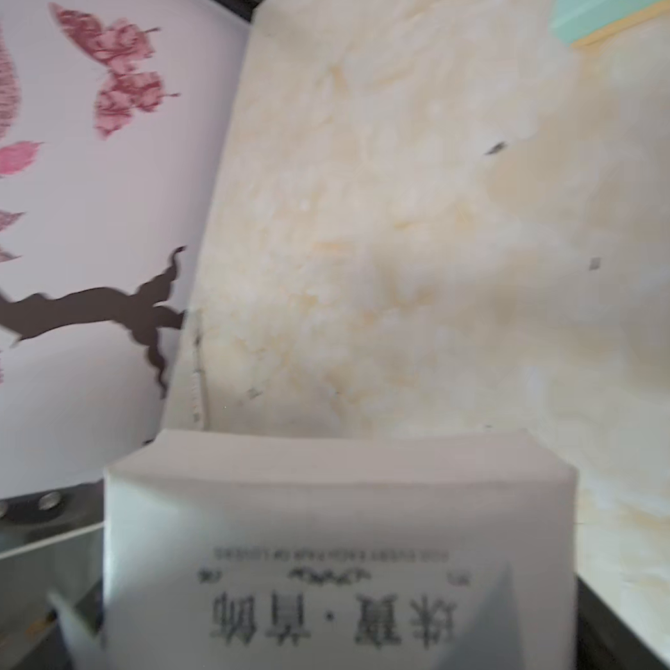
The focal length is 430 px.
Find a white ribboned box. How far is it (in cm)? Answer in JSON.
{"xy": [308, 574], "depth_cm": 6.4}
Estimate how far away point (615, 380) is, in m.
0.197
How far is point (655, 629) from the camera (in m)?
0.170
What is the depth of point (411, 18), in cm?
36.8
